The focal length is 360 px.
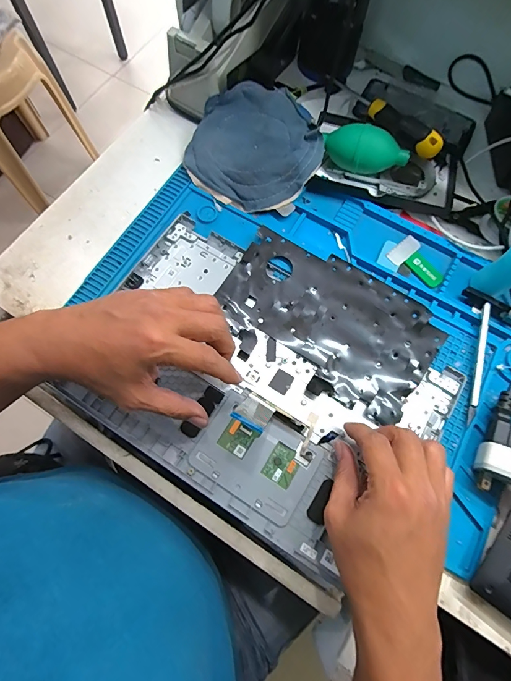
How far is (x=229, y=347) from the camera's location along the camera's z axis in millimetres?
319

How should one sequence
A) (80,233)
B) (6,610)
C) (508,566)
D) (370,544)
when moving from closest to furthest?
(6,610), (370,544), (508,566), (80,233)

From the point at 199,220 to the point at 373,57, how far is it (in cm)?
36.6

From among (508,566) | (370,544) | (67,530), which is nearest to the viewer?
(370,544)

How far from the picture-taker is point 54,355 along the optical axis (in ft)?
0.883

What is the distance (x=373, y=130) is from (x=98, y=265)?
337 millimetres

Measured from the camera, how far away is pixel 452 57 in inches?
19.36

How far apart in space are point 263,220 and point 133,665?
41.2 centimetres

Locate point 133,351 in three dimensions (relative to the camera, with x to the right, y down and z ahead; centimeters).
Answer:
(-9.0, 0.8, 26.3)

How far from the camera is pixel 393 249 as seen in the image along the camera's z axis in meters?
0.421

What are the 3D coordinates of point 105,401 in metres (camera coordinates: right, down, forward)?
(-0.149, 0.060, 0.354)

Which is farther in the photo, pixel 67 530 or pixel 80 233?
pixel 80 233

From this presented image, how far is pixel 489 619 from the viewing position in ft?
1.039

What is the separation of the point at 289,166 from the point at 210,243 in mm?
133

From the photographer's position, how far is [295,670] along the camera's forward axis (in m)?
0.918

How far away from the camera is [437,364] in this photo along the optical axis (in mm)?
382

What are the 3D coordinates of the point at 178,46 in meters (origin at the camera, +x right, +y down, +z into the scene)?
(-0.088, -0.336, 0.408)

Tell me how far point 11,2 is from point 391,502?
4.645ft

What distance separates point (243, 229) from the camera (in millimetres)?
422

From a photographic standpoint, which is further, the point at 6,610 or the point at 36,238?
the point at 36,238

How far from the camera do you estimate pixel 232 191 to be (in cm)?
43.0

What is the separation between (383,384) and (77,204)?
410 millimetres

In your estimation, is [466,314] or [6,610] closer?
[6,610]
